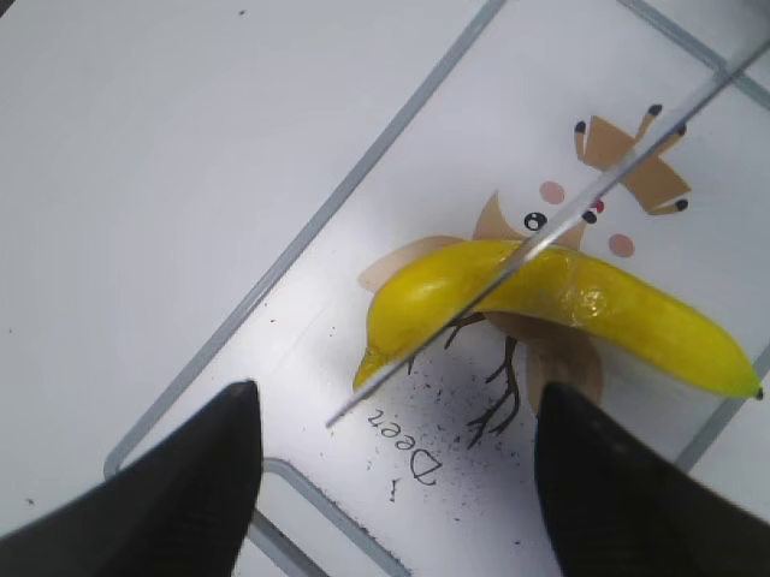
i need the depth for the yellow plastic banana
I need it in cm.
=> 26.6
